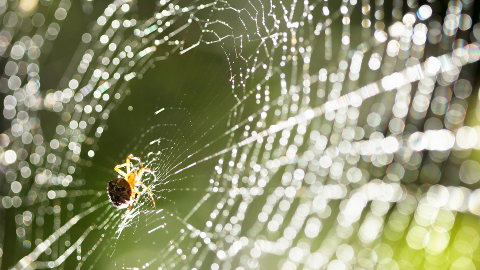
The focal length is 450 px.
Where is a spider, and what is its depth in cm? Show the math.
Position in the image: (127, 184)
Edge pixels: (119, 208), (138, 157)
Size in the image = √((138 - 119)² + (208 - 157)²) = 54 px
Real size ≈ 1.2 cm
Depth = focal length · real size / size in the image = 450 · 1.2 / 54 = 10.0 cm
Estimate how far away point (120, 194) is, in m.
0.097
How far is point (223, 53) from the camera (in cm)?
9.5
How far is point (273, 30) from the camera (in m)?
0.124
